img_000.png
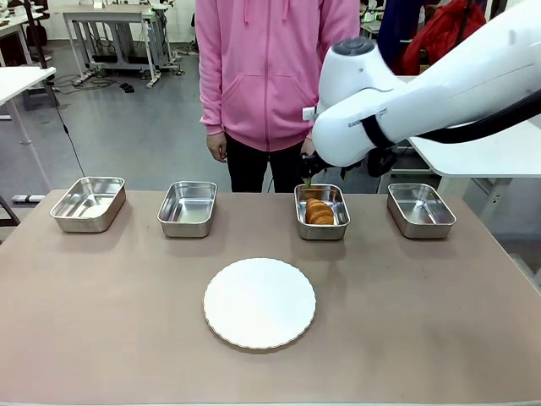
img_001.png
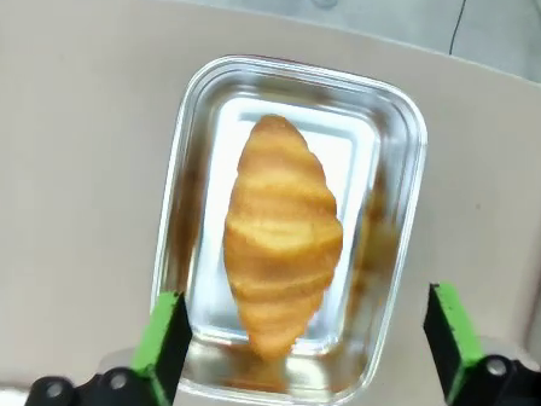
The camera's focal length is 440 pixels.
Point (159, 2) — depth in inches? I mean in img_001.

That's 9.9 in.

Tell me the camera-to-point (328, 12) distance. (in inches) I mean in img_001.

I'd estimate 43.9 in.

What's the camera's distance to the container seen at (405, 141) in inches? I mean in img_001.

Roughly 9.0 in from the viewpoint.

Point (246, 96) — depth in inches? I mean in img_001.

Its depth is about 10.1 in.

